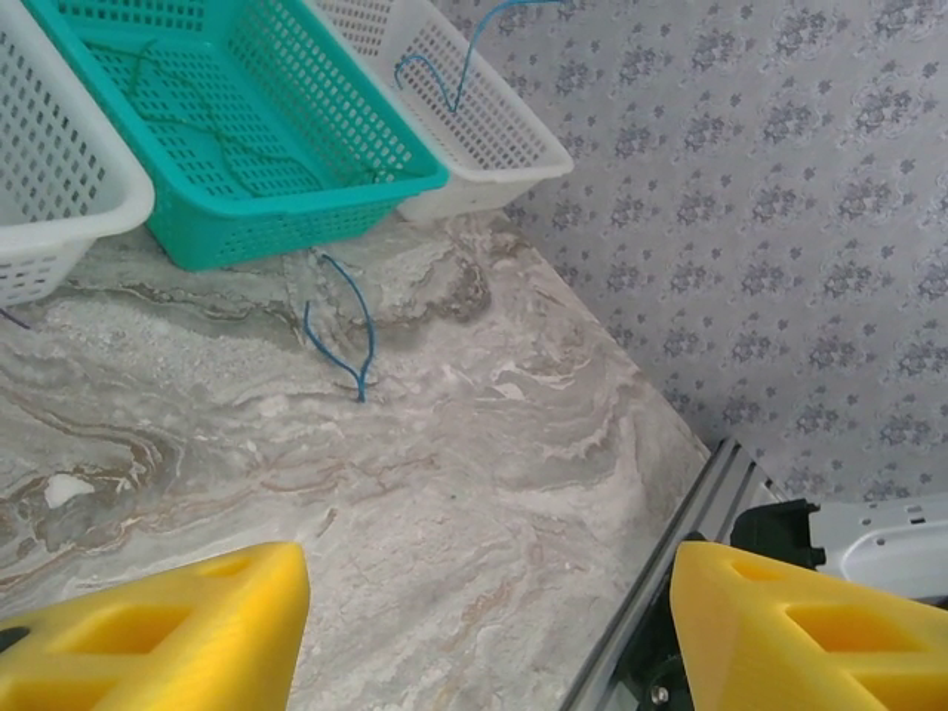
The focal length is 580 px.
Prompt: Hey, is the white basket near (74, 188) within 800 mm of your fingertips right now? Yes or no?
Response: yes

